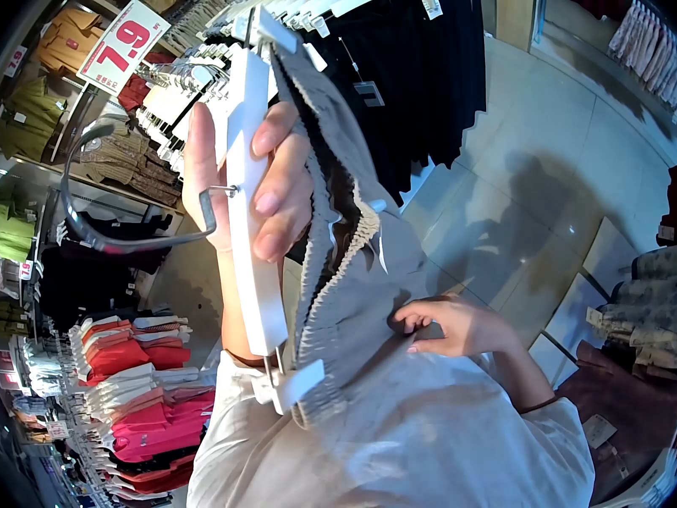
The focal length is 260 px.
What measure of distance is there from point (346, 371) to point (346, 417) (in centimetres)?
5.3

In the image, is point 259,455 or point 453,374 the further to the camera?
point 453,374

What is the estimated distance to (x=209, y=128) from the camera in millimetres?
116

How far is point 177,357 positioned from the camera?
3.924 ft

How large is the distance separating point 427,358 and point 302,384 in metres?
0.224

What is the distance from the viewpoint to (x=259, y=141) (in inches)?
5.33

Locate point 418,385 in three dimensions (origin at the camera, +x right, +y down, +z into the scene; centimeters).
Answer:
(10.2, 16.8, 29.4)

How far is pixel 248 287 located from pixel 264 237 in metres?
0.031

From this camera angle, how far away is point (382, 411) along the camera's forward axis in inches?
9.60

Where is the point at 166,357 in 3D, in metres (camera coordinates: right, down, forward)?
(-0.902, 0.532, 1.068)

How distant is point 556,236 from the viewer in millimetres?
1065

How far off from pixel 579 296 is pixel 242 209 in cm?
160.3

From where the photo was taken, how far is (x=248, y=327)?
0.151 m

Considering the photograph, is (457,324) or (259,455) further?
(457,324)

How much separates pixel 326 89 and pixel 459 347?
0.325m

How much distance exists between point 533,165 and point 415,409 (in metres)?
1.584

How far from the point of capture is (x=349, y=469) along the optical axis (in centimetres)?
17.0

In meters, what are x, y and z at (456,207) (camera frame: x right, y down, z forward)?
(0.647, -0.259, 1.319)

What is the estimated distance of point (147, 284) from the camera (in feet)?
7.356

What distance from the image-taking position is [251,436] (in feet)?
0.688
